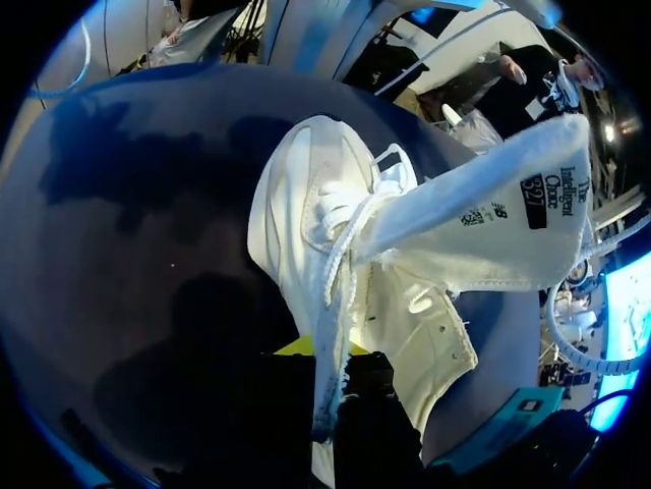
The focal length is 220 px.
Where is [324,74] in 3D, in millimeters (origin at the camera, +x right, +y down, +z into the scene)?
(5, -586, 548)

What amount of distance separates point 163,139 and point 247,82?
0.162m

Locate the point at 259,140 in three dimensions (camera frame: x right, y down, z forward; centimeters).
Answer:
(-7.3, -12.5, 21.7)

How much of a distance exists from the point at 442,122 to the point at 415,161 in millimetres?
2092

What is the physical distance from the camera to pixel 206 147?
192 mm

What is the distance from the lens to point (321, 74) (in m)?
0.541

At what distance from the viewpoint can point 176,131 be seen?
183 millimetres

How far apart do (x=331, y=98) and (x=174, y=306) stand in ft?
1.159

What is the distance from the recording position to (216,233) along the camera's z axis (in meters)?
0.173

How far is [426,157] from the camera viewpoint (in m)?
0.325

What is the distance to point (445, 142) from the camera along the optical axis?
38.5 centimetres

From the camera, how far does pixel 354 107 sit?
0.982 ft

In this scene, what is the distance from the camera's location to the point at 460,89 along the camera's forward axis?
1.672 metres

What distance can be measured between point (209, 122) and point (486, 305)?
488mm

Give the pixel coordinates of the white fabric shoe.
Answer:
(306, 214)

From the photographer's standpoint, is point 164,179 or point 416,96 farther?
point 416,96

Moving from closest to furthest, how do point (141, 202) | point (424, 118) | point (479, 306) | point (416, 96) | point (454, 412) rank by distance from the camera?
point (141, 202), point (454, 412), point (479, 306), point (424, 118), point (416, 96)

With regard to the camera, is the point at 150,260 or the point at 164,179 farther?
the point at 164,179
